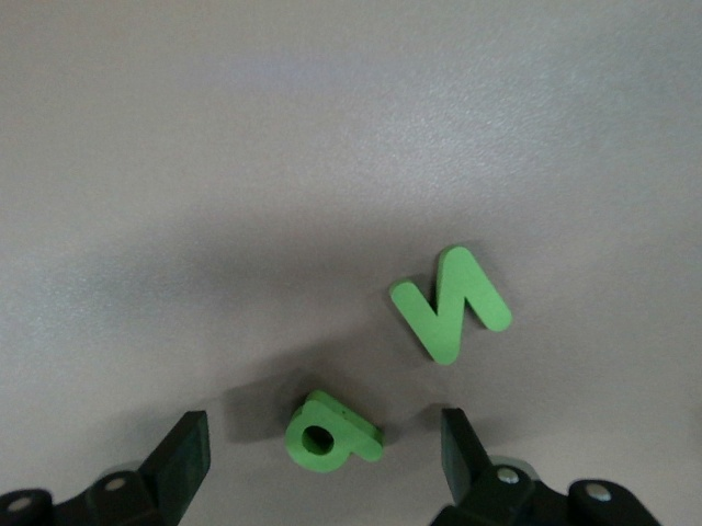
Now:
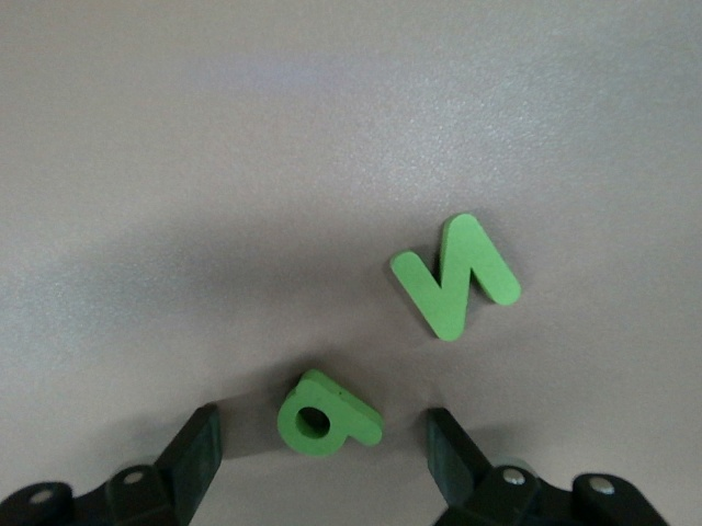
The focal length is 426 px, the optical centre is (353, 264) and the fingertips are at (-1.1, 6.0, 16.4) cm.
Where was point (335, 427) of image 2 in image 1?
[338, 444]
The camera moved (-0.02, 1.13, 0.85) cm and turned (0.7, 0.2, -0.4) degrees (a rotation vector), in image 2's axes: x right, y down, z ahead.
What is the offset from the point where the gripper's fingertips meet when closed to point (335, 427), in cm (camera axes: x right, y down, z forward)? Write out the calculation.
Same point in image 1: (338, 444)
Lens distortion: small
Corrected for the turn = (338, 444) rotated by (-0.7, -0.2, 0.4) degrees = (335, 450)
Shift in y = 450 − 427 = 23 px
Pixels from centre = 450 − 264 = 186 px
Depth = (focal length × move down − pixels from centre × move ahead) / shift = (426 × 1.13 − 186 × 0.85) / 23 = (481.38 − 158.1) / 23 = 323.28 / 23 = 14.1 cm
Right of the camera = (x − centre x) × depth / focal length = (335 − 353) × 14.1 / 426 = -0.6 cm
Down from the camera = (y − centre y) × depth / focal length = (427 − 264) × 14.1 / 426 = 5.4 cm
Offset = (right, down, depth) − fingertips = (-0.6, 5.4, 14.1) − (-1.1, 6.0, 16.4) = (0.5, -0.6, -2.3) cm
Between the fingers? yes
